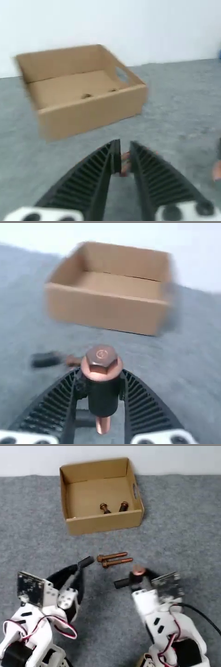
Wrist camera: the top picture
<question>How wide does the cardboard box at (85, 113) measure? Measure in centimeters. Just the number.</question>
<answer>20.1</answer>
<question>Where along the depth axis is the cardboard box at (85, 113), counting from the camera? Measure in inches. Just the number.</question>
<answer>13.1</answer>
